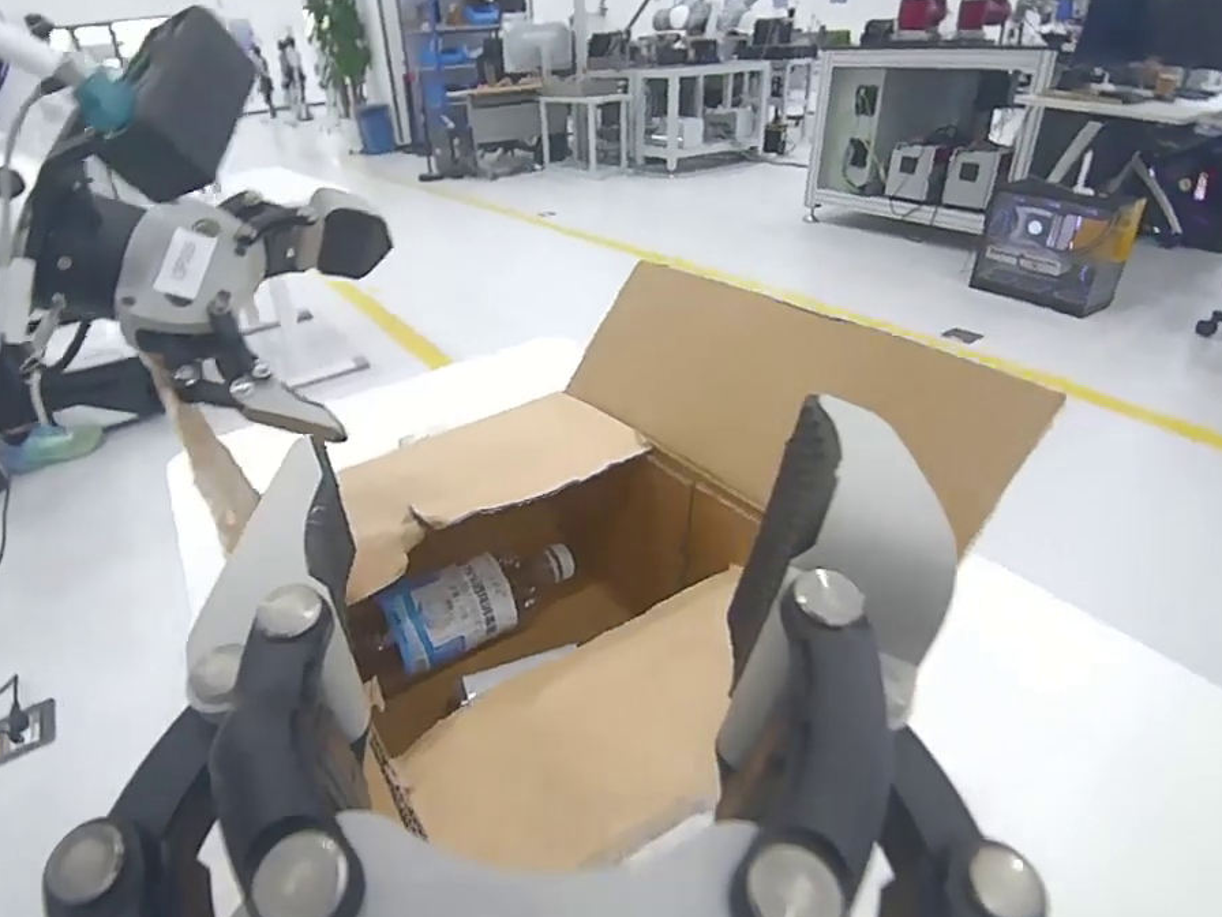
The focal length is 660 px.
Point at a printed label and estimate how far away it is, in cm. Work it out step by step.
Position in the image: (456, 609)
Endpoints: (393, 636), (511, 589)
Span in pixels = √((511 − 393)² + (636 − 589)²) = 127 px
Actual span ≈ 8.9 cm
Depth = focal length × actual span / span in pixels = 660 × 8.9 / 127 = 46.3 cm
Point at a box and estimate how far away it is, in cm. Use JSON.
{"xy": [649, 464], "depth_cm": 44.7}
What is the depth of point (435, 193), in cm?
510.5
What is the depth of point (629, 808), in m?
0.240
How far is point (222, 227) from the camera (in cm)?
31.7
